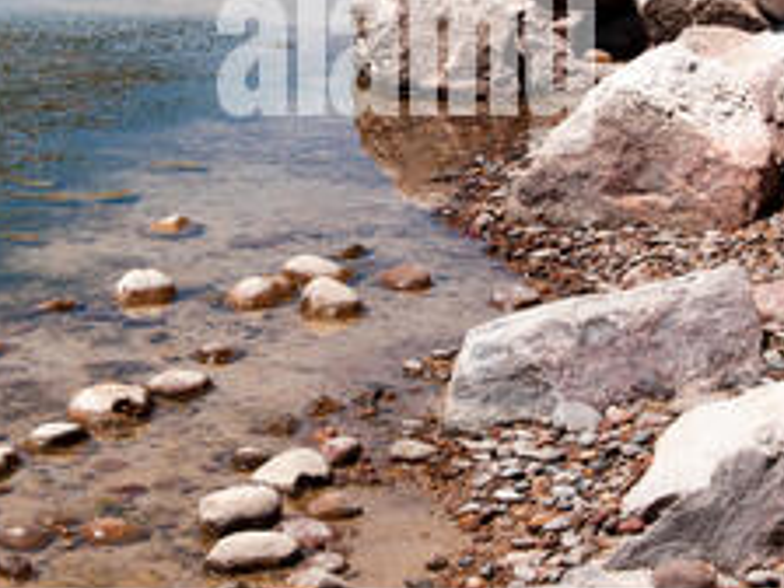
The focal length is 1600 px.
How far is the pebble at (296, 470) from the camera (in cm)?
517.6
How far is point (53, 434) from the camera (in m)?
5.457
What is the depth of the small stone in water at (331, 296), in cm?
665.0
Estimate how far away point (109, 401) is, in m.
5.670
